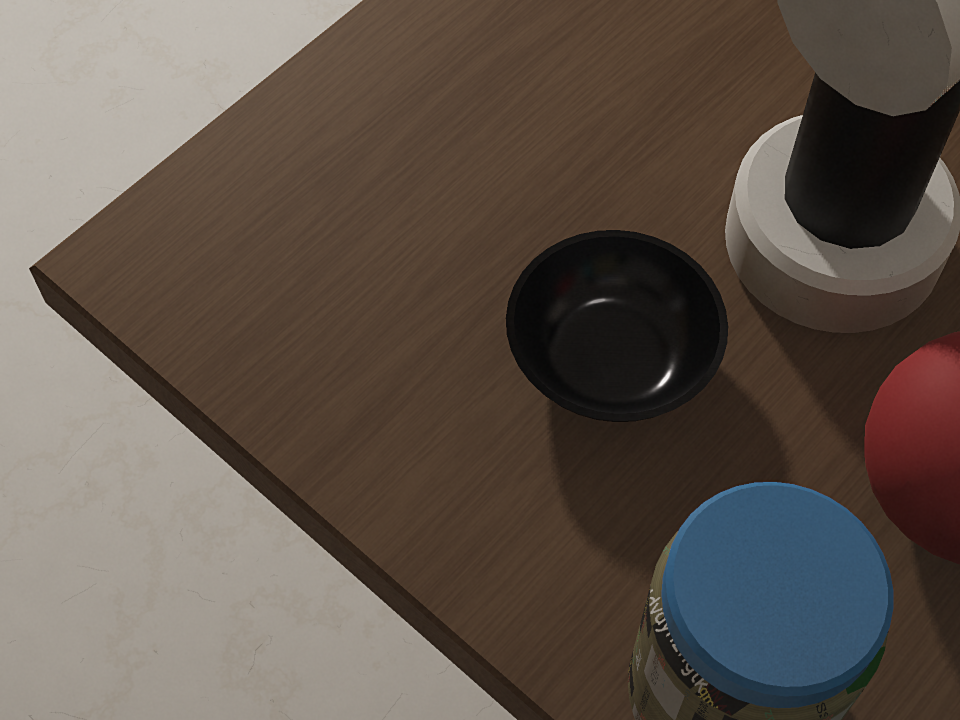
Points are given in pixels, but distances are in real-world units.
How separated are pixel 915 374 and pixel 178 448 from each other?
2.921ft

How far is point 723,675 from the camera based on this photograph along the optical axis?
16.27 inches

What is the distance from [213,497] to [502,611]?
30.73 inches

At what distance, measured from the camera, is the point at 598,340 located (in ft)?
1.889

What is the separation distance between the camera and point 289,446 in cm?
55.9

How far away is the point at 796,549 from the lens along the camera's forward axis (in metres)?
0.429

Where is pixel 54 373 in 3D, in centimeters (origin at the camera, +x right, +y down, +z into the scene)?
(-37.2, 1.2, 133.1)

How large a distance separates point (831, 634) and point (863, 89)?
0.170 meters

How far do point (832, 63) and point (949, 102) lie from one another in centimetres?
4.6

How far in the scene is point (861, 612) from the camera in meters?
0.420

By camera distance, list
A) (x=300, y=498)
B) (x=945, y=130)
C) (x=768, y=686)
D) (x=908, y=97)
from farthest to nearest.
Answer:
(x=300, y=498)
(x=945, y=130)
(x=908, y=97)
(x=768, y=686)

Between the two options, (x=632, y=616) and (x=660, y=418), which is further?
(x=660, y=418)

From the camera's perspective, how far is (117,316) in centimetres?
58.6

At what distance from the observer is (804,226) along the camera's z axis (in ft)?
1.846

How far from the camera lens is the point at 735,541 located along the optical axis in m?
0.431

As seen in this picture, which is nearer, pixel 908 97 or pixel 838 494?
pixel 908 97

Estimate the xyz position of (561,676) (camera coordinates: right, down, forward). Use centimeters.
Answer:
(2.8, 10.7, 51.6)

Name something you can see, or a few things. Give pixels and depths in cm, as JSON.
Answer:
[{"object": "bowl", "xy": [617, 325], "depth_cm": 57.9}]
